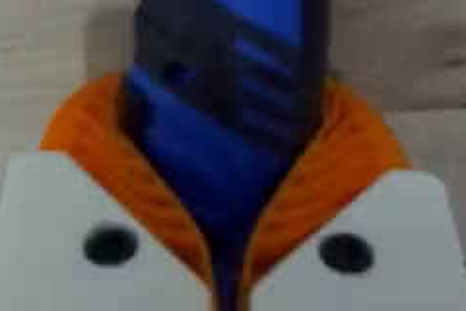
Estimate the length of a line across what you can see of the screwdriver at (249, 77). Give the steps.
Actual span ≈ 5.2 cm
Edge pixels: (127, 82), (327, 75)
Apparent span = √((327 − 127)² + (82 − 75)²) = 200 px
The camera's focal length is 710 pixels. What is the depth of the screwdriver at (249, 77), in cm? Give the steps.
Distance from the camera = focal length × actual span / apparent span = 710 × 5.2 / 200 = 18.5 cm
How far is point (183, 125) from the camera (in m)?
0.182
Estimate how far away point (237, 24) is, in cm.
17.6
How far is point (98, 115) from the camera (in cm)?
17.5
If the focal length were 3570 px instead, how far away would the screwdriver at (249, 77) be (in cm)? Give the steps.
Distance from the camera = focal length × actual span / apparent span = 3570 × 5.2 / 200 = 92.8 cm
